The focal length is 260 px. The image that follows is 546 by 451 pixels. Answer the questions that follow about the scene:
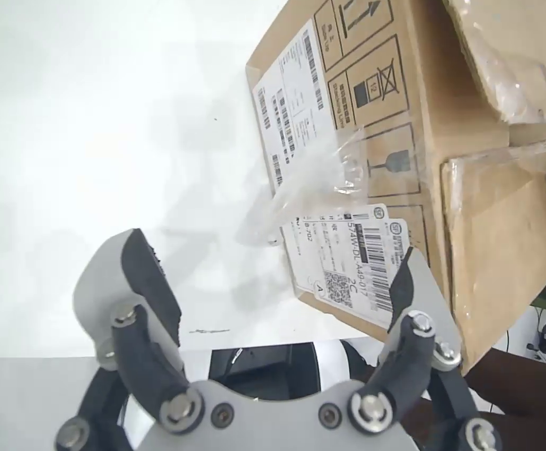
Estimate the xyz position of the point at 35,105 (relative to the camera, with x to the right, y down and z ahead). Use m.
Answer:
(-0.165, -0.083, 0.170)

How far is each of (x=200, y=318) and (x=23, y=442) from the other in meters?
0.868

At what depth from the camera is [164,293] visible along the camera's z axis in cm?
9.9

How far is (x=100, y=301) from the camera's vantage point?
0.080 metres

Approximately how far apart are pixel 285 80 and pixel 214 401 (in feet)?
0.636

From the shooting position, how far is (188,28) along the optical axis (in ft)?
0.702

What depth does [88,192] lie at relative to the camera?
0.187 m

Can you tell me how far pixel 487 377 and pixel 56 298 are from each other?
1.090m

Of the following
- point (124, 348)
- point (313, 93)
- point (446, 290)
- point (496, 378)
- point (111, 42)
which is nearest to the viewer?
point (124, 348)

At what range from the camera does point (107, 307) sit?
0.262 ft

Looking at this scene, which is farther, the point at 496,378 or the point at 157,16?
the point at 496,378

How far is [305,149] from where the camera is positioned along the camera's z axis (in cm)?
18.1

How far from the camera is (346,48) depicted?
0.417 feet

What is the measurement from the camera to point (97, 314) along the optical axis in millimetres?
80

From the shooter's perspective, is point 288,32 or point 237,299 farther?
point 237,299

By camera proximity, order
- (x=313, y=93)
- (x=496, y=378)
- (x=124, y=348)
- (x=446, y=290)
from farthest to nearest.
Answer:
(x=496, y=378) → (x=313, y=93) → (x=446, y=290) → (x=124, y=348)

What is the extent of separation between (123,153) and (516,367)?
1.096m

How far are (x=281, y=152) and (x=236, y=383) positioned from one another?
64.1 centimetres

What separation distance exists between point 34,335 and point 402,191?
0.261 metres

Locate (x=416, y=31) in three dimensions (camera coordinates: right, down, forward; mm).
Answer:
(59, -80, 101)

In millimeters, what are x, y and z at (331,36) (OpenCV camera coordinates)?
(31, -100, 134)

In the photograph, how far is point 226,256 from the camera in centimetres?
23.7

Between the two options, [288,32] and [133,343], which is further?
[288,32]
